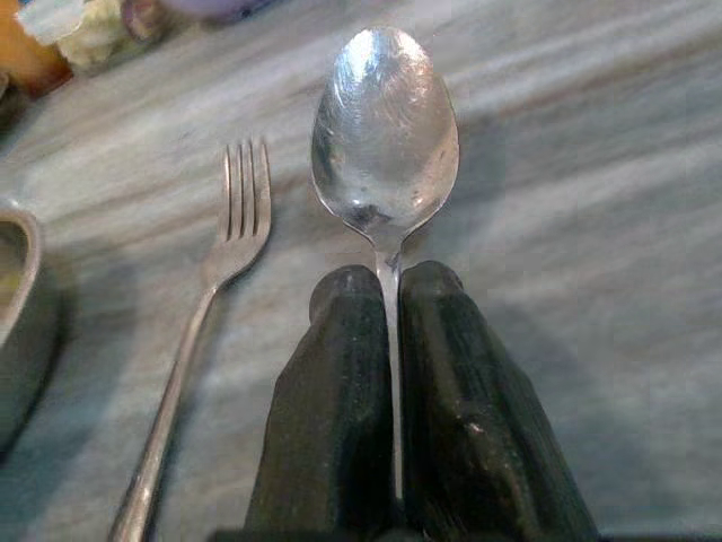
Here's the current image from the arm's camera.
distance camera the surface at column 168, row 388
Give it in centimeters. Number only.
12.3

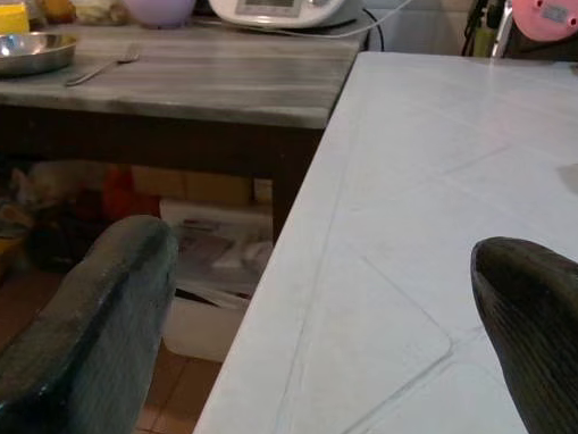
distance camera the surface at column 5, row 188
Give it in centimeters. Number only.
124.4

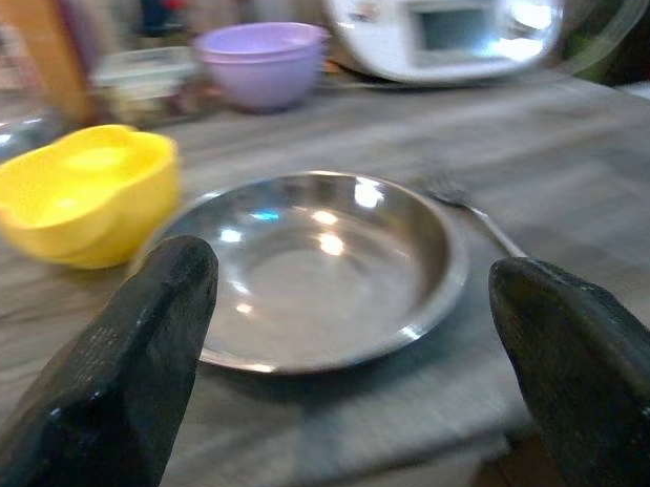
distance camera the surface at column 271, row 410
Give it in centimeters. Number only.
17.8

